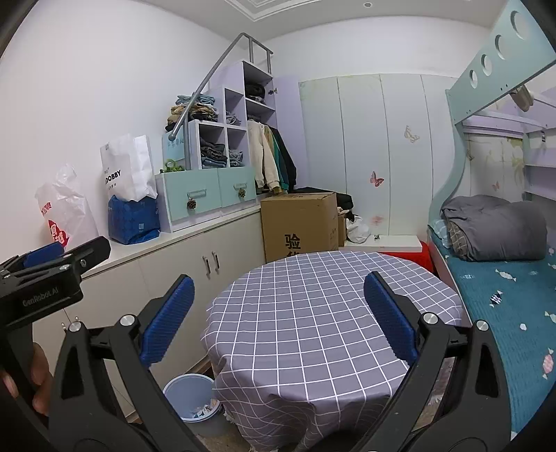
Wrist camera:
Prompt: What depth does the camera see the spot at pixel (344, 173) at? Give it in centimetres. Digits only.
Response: 183.9

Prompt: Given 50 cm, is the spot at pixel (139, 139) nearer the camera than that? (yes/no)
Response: No.

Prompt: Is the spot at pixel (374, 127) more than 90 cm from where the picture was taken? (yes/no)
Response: Yes.

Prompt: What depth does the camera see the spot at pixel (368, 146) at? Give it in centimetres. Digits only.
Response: 169.0

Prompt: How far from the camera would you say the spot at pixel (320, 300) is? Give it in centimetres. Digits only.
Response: 45.9

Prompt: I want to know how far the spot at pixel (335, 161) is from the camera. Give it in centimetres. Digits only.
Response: 185.2

